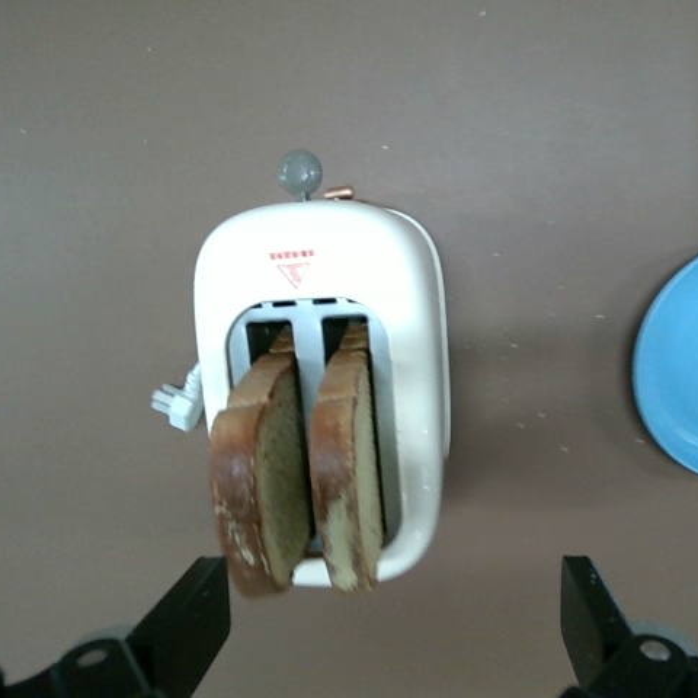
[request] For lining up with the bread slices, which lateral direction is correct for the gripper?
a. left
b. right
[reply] a
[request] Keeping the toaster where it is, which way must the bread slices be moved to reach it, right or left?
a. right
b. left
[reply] a
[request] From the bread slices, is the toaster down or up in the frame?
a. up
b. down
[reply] a
